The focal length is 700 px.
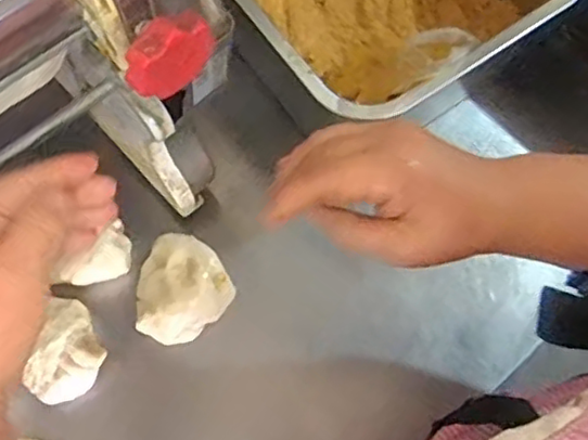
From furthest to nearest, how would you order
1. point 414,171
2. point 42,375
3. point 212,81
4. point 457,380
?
point 457,380 → point 42,375 → point 212,81 → point 414,171

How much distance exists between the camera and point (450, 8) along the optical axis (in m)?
0.659

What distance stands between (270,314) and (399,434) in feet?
0.469

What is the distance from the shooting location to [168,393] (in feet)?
1.898

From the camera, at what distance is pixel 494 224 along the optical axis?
0.355 m

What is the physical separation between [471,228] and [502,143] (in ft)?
1.129

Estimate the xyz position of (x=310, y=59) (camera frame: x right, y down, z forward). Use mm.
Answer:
(15, -146, 630)

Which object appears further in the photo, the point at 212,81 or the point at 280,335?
the point at 280,335

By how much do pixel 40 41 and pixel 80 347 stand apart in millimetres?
268

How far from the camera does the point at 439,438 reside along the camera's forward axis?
1.507ft

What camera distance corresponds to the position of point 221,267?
60.2 cm

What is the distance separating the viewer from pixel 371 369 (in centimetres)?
60.1

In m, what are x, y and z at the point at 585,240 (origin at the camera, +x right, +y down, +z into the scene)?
(0.152, 0.010, 0.367)

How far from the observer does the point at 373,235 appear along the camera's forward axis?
14.04 inches

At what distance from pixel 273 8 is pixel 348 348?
0.309m

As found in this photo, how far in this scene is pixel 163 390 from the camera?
1.897ft

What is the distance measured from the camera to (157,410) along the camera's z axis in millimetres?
573

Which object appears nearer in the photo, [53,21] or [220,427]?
[53,21]

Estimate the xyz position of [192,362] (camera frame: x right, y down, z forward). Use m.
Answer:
(-0.083, 0.116, 0.586)

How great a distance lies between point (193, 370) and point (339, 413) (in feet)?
0.409

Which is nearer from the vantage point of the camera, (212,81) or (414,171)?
(414,171)

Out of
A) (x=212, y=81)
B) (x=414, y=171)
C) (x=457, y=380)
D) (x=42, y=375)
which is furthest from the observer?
(x=457, y=380)

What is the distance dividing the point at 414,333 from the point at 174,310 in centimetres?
20.6
